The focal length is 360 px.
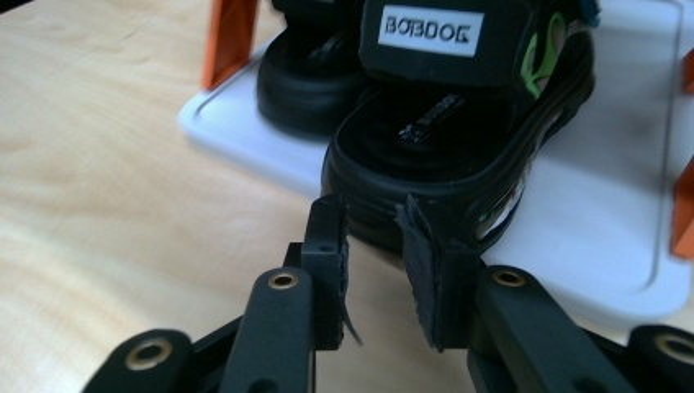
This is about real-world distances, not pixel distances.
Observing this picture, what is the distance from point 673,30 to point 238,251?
0.292 meters

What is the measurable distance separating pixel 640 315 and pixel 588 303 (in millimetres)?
14

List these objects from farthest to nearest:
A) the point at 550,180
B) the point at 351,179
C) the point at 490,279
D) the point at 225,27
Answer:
1. the point at 225,27
2. the point at 550,180
3. the point at 351,179
4. the point at 490,279

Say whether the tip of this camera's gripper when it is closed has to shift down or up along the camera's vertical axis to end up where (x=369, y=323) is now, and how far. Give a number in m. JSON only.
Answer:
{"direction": "down", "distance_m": 0.041}

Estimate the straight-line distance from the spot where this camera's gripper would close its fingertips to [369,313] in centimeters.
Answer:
4.4

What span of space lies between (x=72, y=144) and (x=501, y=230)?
0.778 ft

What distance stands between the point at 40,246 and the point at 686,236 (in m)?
0.264

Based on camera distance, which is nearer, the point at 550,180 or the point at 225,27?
the point at 550,180

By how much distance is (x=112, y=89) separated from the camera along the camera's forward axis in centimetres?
24.4

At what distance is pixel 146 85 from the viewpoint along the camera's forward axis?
0.244 meters

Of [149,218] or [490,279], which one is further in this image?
[149,218]

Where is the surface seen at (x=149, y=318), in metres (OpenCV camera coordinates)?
(-0.078, 0.048, 0.139)

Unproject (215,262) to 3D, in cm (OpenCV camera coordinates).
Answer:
(-5.6, 2.9, 15.3)

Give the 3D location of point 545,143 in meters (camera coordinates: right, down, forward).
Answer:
(0.095, -0.025, 0.168)

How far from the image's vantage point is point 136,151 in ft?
0.663

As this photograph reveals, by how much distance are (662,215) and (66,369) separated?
23.1 cm

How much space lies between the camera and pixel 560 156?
16.2 centimetres

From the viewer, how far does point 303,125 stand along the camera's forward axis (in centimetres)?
17.4

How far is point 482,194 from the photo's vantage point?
9.9cm

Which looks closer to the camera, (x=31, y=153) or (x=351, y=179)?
(x=351, y=179)

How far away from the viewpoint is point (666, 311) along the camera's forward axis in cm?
11.3

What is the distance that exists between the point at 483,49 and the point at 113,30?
0.332 meters

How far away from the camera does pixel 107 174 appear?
0.629 feet

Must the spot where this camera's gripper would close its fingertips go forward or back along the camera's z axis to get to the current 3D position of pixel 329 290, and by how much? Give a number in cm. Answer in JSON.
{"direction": "back", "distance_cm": 4.0}

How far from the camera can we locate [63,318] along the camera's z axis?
0.465ft

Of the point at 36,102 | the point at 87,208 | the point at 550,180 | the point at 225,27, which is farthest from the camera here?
the point at 36,102

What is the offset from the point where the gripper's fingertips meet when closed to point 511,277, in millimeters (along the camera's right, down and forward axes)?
(23, 9, -43)
